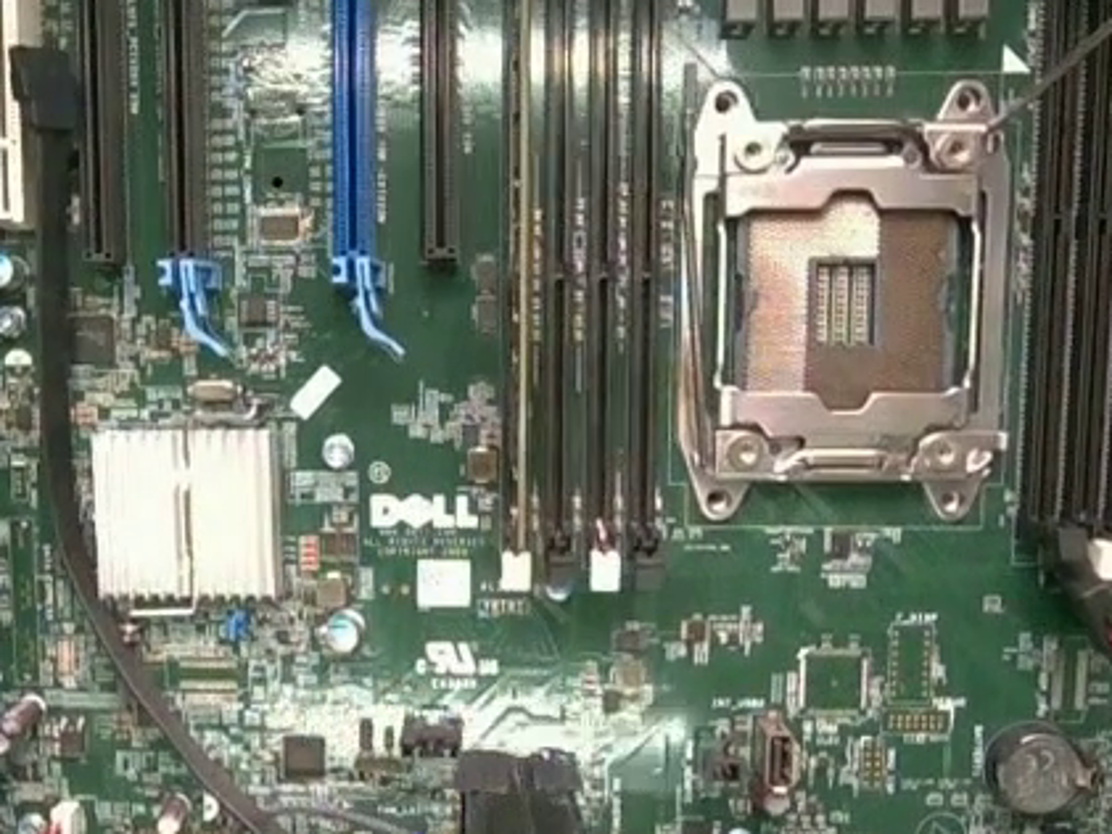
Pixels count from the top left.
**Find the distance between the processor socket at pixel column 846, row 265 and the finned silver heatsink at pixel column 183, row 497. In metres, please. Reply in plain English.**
A string stretched from the processor socket at pixel column 846, row 265 to the finned silver heatsink at pixel column 183, row 497 would measure 0.169 meters.

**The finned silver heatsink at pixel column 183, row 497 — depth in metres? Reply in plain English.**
The z-distance from the camera to the finned silver heatsink at pixel column 183, row 497 is 0.255 meters.

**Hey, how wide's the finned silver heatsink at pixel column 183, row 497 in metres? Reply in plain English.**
To fit around the finned silver heatsink at pixel column 183, row 497, the fingers should spread 0.046 meters.

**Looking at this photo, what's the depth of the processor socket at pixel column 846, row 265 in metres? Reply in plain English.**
The estimated depth of the processor socket at pixel column 846, row 265 from the camera is 0.247 meters.

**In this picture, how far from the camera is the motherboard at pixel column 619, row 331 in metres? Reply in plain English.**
The distance between the lens and the motherboard at pixel column 619, row 331 is 0.252 meters.

